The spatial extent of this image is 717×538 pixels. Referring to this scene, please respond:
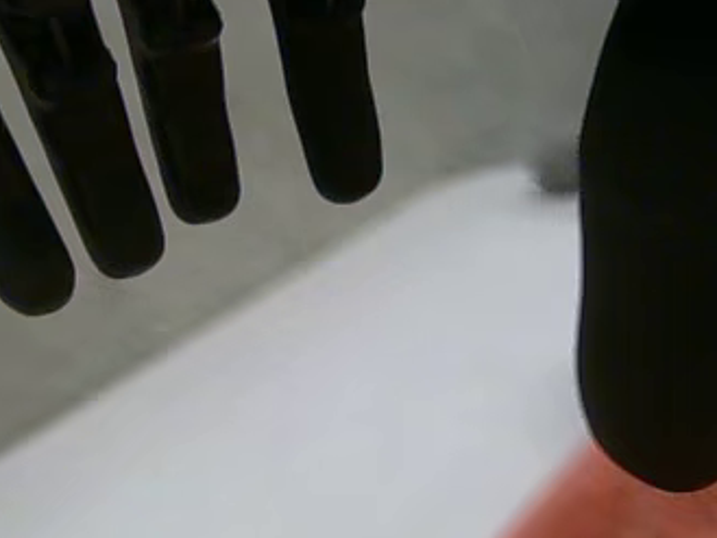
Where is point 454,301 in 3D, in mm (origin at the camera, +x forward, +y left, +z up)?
(572, -63, -23)

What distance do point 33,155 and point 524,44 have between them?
2.200ft

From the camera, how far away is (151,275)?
0.707 m

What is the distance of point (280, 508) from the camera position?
374 millimetres

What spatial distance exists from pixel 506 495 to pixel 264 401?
217 millimetres

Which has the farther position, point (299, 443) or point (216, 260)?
point (216, 260)

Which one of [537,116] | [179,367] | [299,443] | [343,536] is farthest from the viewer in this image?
[537,116]

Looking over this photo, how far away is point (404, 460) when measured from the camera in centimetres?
38.0

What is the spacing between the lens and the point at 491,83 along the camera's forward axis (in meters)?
1.055

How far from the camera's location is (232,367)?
60.5 centimetres

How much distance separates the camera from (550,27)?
1.151 meters

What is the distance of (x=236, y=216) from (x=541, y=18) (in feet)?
1.845

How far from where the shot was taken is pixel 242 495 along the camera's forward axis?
1.309 ft

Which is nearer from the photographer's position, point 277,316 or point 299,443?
point 299,443

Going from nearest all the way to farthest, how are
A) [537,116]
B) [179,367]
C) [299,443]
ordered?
[299,443] < [179,367] < [537,116]

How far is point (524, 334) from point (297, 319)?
0.770ft

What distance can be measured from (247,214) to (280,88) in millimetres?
126

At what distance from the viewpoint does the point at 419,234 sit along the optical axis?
797 millimetres

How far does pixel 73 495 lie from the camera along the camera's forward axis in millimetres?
473

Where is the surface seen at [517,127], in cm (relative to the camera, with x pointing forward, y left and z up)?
(108.8, -19.3, 17.0)

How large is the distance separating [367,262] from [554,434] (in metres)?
0.415

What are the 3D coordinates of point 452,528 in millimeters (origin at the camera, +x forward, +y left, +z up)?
(317, -35, -98)
